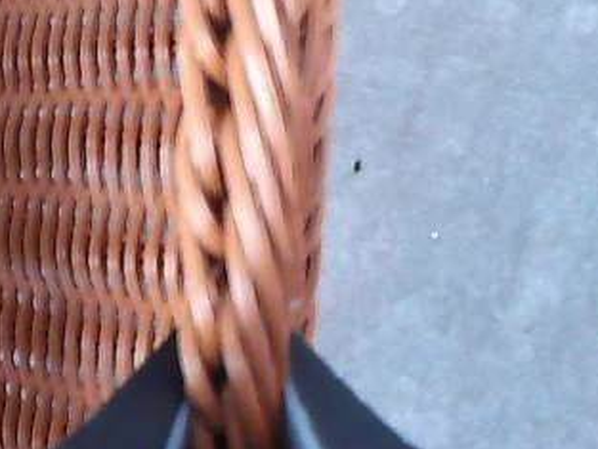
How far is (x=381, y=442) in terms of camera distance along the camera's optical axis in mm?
95

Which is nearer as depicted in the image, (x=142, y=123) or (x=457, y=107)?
(x=142, y=123)

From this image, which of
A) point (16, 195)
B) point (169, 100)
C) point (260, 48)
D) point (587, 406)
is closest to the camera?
point (260, 48)

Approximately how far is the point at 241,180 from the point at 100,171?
9.8 cm

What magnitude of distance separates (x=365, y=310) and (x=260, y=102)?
197 mm

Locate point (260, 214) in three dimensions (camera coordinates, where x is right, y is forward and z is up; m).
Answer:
(-0.004, 0.097, 0.001)

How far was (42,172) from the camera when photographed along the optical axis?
196 mm

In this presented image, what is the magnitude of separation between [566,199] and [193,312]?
200mm

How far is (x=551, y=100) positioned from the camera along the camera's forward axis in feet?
0.910

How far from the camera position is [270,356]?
99mm

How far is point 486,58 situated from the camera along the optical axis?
0.285 meters

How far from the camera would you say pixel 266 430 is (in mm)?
97

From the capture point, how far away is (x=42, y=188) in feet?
0.642

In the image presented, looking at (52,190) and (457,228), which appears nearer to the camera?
(52,190)

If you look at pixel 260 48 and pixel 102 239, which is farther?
pixel 102 239

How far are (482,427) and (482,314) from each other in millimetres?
34

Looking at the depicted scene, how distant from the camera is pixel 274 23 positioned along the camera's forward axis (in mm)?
97

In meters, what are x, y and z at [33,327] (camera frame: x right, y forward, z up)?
(-0.061, 0.195, -0.024)

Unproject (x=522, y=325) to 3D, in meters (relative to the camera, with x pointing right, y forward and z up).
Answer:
(0.068, 0.272, -0.031)

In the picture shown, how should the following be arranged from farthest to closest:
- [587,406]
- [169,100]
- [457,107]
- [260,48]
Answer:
[457,107] > [587,406] > [169,100] > [260,48]

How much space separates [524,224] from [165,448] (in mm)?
203

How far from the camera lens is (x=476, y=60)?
0.285m
